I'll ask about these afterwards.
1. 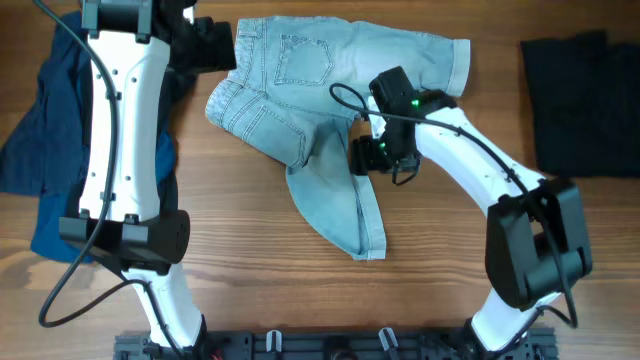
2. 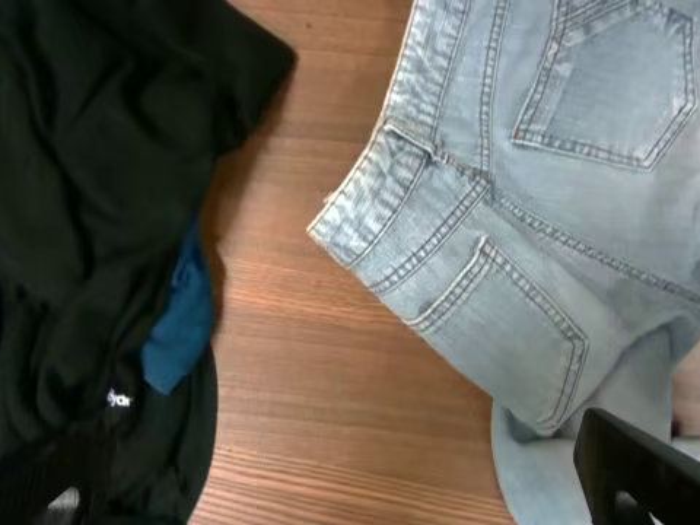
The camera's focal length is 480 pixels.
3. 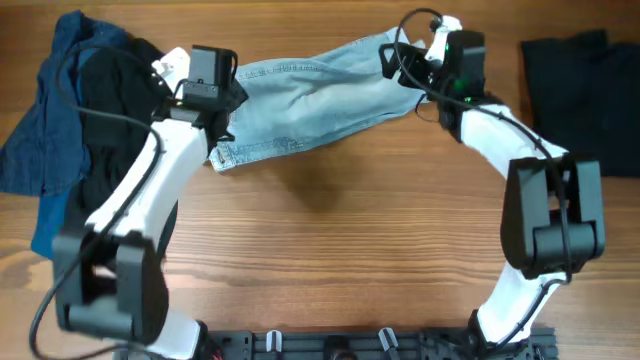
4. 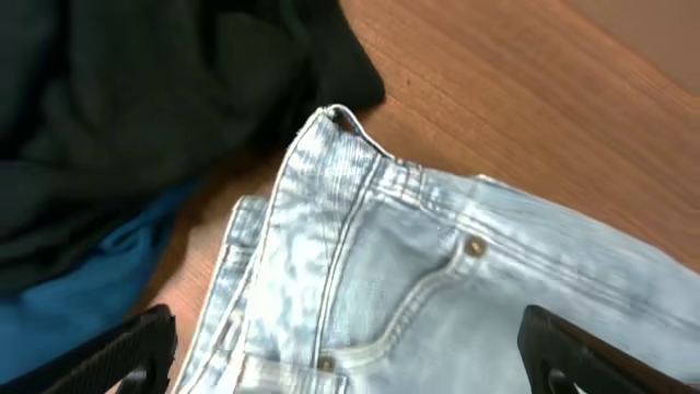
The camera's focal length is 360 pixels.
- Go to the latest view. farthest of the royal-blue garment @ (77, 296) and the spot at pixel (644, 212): the spot at pixel (644, 212)
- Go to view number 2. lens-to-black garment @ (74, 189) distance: 12.0 inches
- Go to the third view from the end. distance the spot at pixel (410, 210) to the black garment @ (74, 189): 8.7 inches
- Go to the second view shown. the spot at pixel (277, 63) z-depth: 13.9 inches
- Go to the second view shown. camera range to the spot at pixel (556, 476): 14.6 inches
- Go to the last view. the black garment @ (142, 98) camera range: 6.7 inches
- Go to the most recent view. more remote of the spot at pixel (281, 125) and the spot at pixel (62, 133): the spot at pixel (281, 125)
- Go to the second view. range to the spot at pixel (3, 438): 13.2 inches
